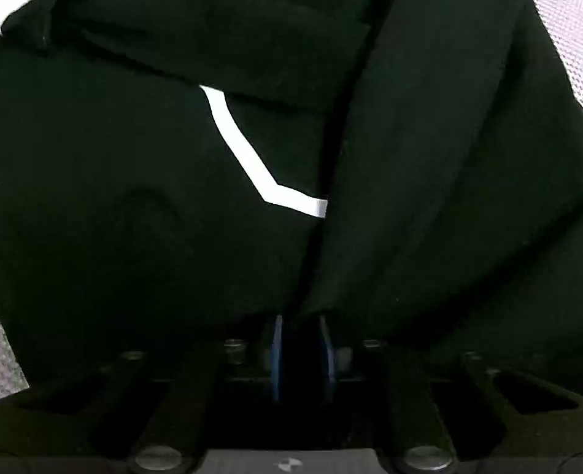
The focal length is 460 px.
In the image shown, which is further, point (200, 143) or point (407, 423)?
point (200, 143)

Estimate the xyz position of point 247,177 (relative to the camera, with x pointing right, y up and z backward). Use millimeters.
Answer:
(-14, 18, -142)

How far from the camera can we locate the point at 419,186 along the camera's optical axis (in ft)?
0.44

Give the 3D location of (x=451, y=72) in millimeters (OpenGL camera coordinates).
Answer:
(52, 53, -135)

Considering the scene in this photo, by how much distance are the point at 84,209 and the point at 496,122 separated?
0.14 meters

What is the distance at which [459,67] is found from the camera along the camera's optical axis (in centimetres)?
13.5

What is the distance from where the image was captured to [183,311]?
0.13 metres

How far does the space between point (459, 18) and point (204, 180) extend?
0.10m

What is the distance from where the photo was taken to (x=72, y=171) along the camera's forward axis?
140 mm

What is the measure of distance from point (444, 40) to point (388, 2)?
0.120ft

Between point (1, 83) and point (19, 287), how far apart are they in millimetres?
82

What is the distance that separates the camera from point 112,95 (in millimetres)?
149

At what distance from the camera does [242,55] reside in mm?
149

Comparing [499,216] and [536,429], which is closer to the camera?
[536,429]

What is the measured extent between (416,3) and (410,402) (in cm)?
12.7

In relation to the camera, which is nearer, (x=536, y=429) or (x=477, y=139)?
(x=536, y=429)

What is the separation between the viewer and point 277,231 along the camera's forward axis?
0.14 meters

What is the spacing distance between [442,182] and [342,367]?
2.66 inches

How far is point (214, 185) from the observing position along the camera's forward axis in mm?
141

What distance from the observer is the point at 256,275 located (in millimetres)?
135

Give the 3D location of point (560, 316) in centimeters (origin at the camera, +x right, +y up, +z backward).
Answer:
(8.5, -2.6, -12.6)
